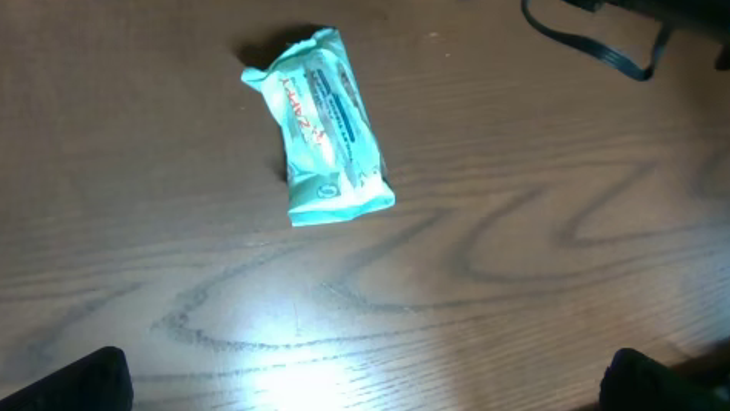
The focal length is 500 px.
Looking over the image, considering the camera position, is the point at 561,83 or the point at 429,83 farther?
the point at 561,83

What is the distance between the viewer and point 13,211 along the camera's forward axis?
0.993 feet

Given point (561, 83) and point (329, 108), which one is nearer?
point (329, 108)

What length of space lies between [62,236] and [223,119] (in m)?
0.125

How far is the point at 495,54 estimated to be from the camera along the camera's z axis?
0.374m

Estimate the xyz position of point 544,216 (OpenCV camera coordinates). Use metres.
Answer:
(0.145, 0.009, 0.402)

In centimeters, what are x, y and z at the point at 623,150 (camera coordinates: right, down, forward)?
(21.5, -4.6, 41.5)

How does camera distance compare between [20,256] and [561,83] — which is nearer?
[20,256]

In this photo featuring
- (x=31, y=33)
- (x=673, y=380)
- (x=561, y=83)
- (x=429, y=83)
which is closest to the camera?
(x=673, y=380)

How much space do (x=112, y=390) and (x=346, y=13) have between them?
30.0 cm

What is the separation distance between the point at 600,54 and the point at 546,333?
0.231 metres

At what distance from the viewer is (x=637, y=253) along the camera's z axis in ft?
1.416

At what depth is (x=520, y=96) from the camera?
383 millimetres

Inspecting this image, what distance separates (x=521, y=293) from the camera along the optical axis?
0.405 metres

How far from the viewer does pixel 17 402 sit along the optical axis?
0.237 ft

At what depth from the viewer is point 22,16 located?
0.291m

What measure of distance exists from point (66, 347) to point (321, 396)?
0.176 meters

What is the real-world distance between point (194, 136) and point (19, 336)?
16.7 cm

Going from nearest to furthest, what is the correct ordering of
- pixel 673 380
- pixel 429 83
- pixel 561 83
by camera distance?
1. pixel 673 380
2. pixel 429 83
3. pixel 561 83

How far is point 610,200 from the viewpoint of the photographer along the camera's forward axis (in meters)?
0.418

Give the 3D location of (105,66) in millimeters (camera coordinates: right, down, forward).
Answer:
(-161, -86, 306)

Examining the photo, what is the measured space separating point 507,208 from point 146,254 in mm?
265

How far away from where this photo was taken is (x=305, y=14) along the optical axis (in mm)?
334
